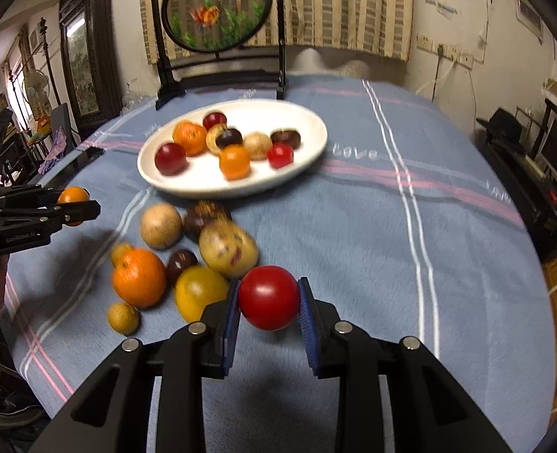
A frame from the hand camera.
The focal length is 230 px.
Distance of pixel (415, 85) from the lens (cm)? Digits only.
84.4

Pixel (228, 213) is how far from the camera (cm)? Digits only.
20.2

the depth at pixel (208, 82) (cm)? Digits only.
51.4

